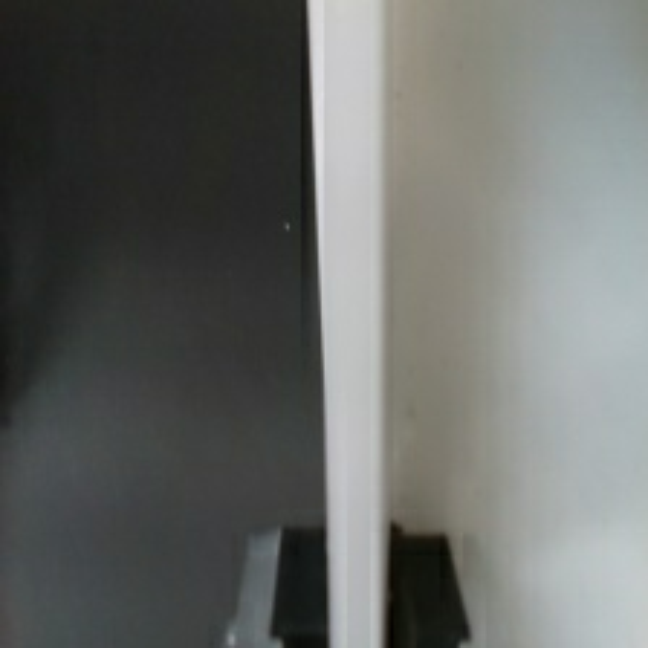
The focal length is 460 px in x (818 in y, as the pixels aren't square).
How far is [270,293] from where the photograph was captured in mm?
160

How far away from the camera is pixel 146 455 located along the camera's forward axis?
0.217 metres

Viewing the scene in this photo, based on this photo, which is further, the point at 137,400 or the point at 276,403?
the point at 137,400

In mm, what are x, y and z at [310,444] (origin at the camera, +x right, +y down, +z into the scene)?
(-6, 25, 162)

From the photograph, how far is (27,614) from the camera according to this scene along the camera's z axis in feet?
1.077

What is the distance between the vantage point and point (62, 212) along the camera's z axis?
220 millimetres

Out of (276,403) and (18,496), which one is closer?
(276,403)

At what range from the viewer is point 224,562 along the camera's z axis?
0.652ft

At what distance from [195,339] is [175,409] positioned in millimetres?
26

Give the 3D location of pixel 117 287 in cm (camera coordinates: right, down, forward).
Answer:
(-9.5, -0.8, 20.7)

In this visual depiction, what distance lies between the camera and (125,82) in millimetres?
181

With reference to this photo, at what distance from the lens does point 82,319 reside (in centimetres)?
22.6

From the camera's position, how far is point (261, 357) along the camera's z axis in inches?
6.59

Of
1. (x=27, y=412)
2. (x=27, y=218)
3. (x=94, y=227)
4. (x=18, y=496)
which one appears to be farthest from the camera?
(x=18, y=496)

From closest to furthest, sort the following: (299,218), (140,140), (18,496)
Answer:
(299,218) → (140,140) → (18,496)

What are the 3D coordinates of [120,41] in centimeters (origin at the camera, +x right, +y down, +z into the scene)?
(-8.1, -6.1, 17.9)

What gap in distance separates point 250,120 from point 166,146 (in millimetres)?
42

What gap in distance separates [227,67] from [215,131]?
0.014 metres

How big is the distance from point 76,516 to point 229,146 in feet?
0.594

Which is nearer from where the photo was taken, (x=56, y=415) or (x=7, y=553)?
(x=56, y=415)

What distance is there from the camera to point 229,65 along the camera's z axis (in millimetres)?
153

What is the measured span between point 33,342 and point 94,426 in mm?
54

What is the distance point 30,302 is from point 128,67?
0.122m
